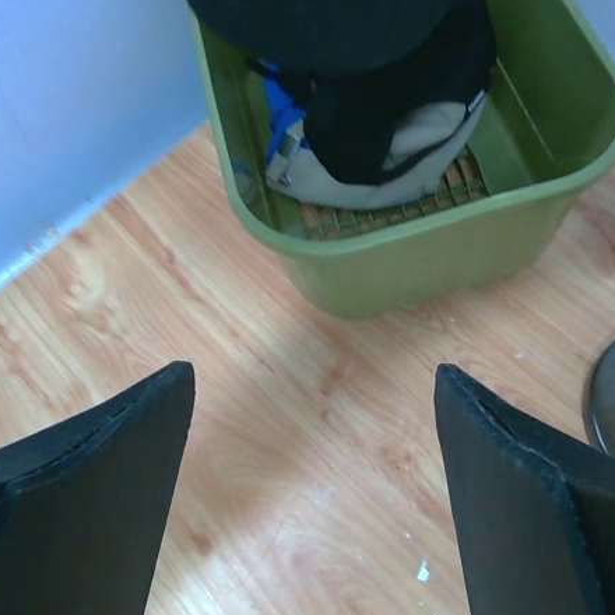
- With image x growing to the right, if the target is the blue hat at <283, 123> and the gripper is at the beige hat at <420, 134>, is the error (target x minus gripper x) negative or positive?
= negative
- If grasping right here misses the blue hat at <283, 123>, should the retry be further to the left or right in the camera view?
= left
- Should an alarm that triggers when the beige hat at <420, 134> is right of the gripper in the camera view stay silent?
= no
